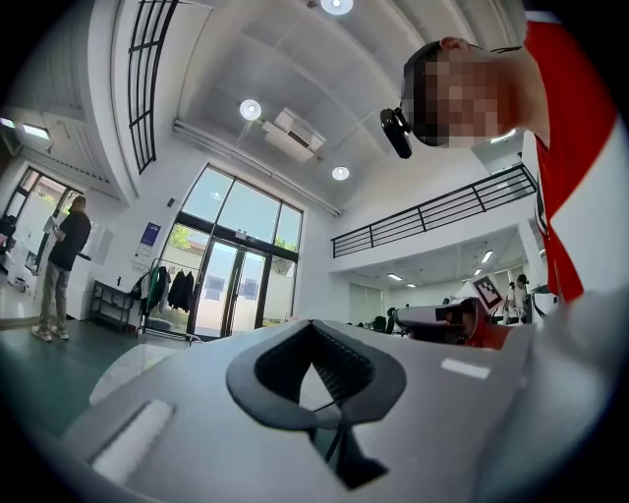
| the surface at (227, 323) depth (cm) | 293 |
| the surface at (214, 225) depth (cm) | 322 |
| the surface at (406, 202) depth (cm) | 378 |
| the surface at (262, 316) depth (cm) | 350 |
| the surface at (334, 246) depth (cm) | 545 |
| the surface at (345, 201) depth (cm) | 575 |
